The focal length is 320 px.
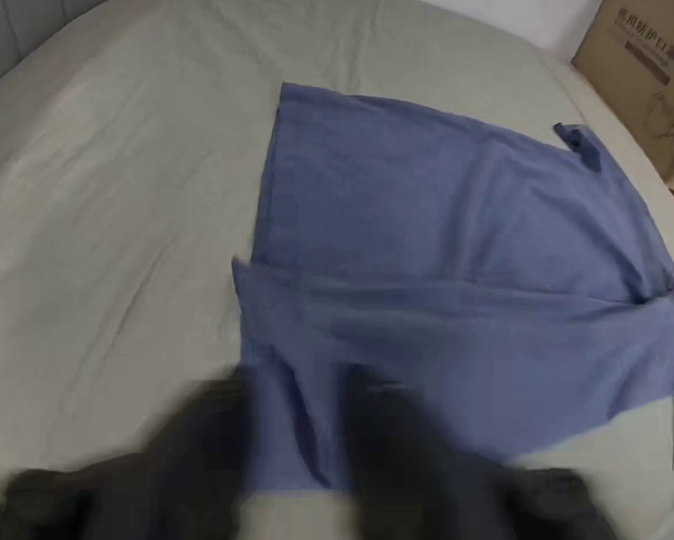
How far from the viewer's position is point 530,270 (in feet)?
0.875

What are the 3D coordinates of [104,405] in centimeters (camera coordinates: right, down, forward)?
(-13.2, 8.5, 14.7)

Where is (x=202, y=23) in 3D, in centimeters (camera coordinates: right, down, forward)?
(-20.8, -39.6, 38.6)

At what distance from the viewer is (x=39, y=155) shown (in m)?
0.211

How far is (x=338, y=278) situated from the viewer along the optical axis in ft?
0.720

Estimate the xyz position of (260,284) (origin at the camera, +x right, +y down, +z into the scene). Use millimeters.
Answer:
(-49, 10, 205)

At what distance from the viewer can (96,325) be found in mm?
167

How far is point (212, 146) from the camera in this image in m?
0.257

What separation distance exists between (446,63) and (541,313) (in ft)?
1.417

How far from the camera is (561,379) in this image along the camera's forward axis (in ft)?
0.712

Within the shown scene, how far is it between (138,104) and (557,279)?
461 millimetres

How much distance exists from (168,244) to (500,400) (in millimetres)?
258

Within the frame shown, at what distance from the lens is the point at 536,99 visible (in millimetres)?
482

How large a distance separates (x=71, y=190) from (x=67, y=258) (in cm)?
7.1

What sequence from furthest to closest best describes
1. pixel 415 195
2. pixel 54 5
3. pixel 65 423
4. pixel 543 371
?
pixel 54 5
pixel 415 195
pixel 543 371
pixel 65 423

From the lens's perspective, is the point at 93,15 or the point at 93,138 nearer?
the point at 93,138

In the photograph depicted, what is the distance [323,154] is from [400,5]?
26.31 inches

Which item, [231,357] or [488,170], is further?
[488,170]

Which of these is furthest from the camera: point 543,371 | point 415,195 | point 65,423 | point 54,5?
point 54,5

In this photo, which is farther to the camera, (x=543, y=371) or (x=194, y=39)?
(x=194, y=39)

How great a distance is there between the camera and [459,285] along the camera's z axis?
0.237 meters

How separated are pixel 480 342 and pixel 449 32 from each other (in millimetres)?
681

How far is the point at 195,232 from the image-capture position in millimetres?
215
